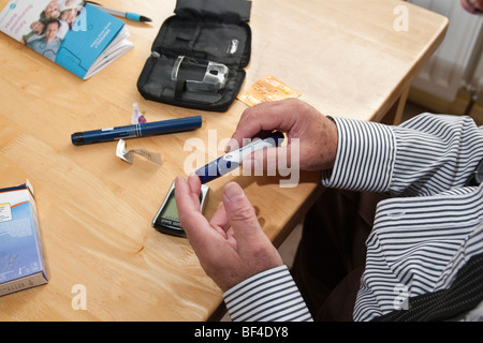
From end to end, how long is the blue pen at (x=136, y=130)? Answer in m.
About 0.160 m.

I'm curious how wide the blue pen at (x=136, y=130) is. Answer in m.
About 0.015 m.

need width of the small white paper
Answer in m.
About 0.017 m.

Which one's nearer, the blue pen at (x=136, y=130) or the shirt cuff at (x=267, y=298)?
The shirt cuff.

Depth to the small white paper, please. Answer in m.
About 0.851 m.

